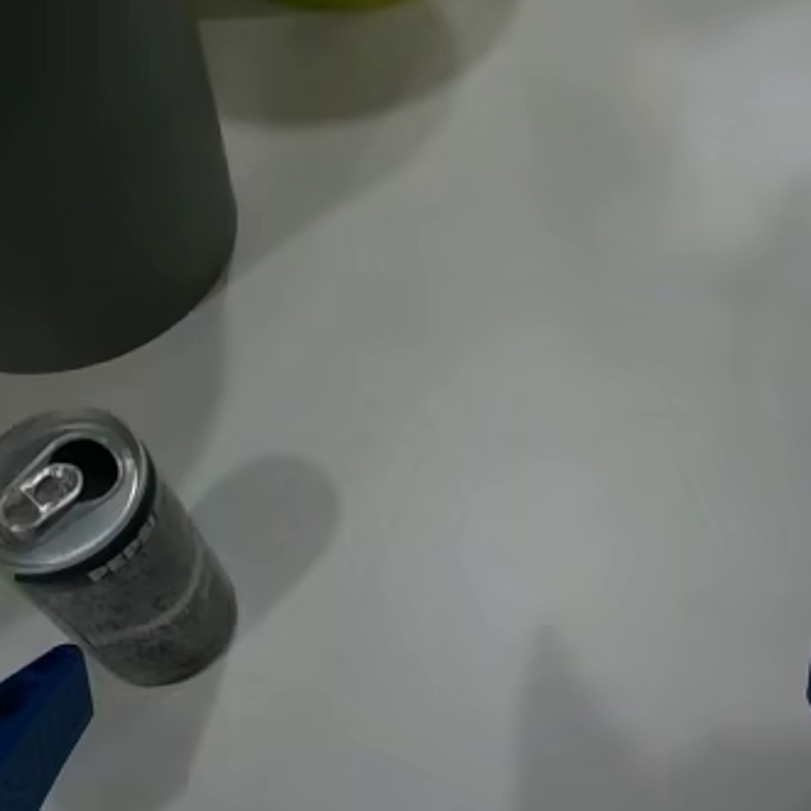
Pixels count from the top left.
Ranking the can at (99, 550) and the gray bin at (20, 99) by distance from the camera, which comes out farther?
The gray bin
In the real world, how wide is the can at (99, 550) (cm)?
~5 centimetres
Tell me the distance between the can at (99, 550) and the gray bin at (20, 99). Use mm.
~145 millimetres
